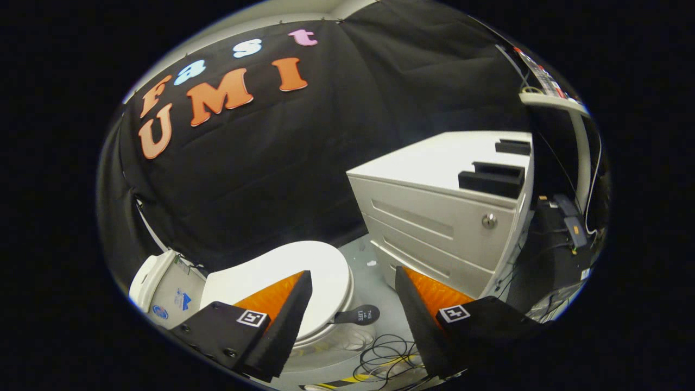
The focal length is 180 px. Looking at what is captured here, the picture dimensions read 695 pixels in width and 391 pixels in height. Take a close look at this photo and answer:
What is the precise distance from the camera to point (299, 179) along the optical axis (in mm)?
1124

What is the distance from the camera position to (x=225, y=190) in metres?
0.900

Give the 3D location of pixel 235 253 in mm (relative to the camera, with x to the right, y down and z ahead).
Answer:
(-909, 489, 1066)

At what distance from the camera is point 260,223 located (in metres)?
1.099

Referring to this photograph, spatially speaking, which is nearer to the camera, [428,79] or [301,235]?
[428,79]

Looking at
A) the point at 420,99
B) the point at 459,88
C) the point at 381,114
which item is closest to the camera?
the point at 459,88

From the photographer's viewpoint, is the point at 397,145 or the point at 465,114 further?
the point at 397,145

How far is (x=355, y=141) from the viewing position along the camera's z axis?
1202mm

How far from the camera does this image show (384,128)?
3.910 feet

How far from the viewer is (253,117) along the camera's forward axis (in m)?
0.818

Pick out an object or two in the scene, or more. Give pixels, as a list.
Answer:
- toilet lid (320, 271)

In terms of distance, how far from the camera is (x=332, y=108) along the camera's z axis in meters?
1.037

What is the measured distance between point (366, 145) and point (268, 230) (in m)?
1.020

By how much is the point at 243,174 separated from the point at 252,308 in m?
1.078

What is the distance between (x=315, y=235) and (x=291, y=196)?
429 millimetres

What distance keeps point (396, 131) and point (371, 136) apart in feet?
0.617

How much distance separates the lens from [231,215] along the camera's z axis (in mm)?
972

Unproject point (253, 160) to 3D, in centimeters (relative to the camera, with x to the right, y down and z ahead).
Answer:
(-61.0, -26.7, 92.8)
